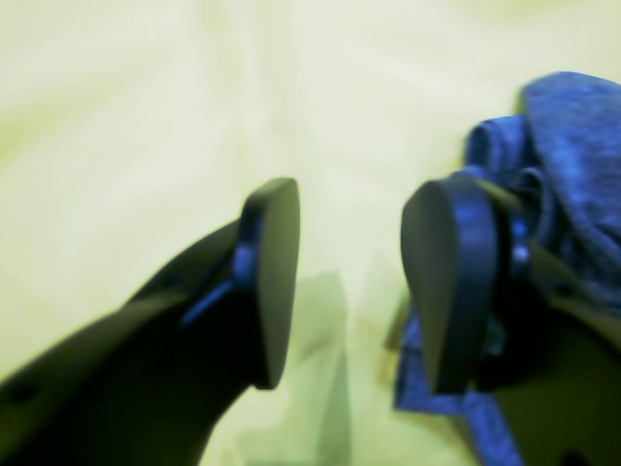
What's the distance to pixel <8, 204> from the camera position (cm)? Roughly 20.1 cm
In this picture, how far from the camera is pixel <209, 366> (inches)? Roughly 3.5 in
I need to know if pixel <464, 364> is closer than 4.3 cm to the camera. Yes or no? No
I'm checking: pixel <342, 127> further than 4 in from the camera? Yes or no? Yes
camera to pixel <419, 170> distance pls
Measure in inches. Roughly 7.9 in
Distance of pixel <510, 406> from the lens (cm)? Roughly 9.0 cm
